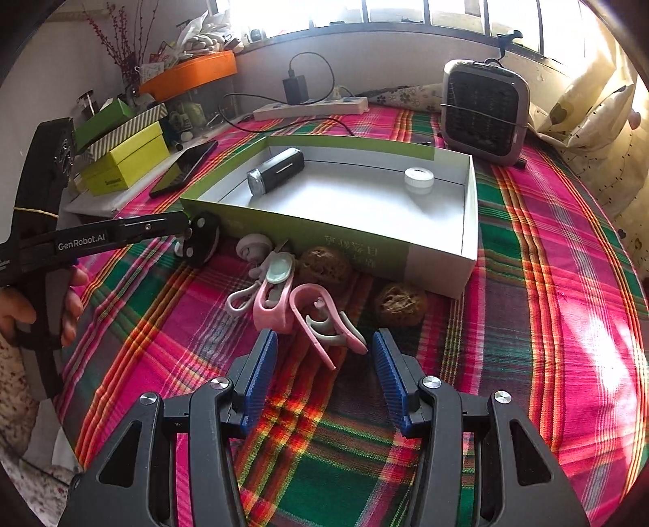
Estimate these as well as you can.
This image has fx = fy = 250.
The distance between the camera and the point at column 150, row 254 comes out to 21.3 cm.
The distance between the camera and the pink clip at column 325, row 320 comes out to 12.8 cm.
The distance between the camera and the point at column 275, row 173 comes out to 23.4 cm.
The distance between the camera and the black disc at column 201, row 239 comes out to 18.3 cm.
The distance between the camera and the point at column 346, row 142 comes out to 24.3 cm.
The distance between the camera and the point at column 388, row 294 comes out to 12.3 cm.
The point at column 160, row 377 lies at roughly 12.6 cm from the camera.
